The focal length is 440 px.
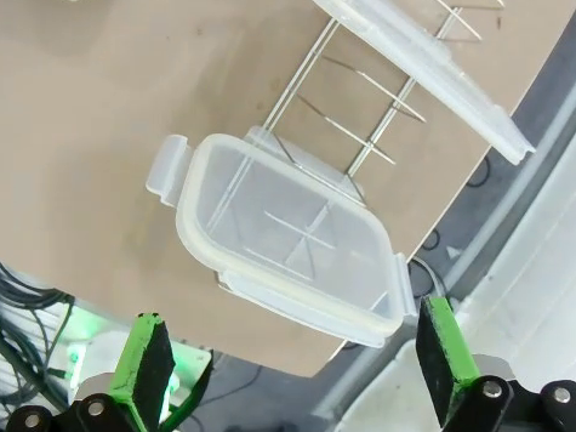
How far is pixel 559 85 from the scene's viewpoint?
4.576 feet

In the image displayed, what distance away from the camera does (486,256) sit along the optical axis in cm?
163.4

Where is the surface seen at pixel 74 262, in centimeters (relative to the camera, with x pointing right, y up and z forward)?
(-21.4, -4.6, 40.6)

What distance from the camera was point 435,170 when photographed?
0.425 metres

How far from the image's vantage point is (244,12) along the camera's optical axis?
0.339 m

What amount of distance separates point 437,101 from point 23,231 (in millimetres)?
423

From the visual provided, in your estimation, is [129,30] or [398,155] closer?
[129,30]

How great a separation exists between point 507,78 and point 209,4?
0.295 m

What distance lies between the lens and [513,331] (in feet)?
4.690

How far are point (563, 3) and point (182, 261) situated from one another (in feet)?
1.578

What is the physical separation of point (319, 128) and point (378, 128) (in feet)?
0.185

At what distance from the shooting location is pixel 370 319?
31.3 centimetres

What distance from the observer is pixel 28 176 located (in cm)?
36.4

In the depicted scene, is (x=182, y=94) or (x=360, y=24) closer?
(x=360, y=24)

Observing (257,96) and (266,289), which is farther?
(257,96)

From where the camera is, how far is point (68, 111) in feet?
1.144

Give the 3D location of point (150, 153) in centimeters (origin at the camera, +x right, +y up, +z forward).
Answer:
(-12.2, 5.5, 37.6)

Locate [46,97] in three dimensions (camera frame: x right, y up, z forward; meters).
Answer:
(-0.214, 0.104, 0.340)

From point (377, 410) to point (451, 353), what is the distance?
174.3 centimetres

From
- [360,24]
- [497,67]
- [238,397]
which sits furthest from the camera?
[238,397]

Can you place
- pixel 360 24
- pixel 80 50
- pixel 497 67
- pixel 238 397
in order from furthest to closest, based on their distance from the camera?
pixel 238 397 > pixel 497 67 > pixel 80 50 > pixel 360 24

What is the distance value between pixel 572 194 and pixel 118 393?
1.688m

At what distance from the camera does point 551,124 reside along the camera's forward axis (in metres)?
1.453
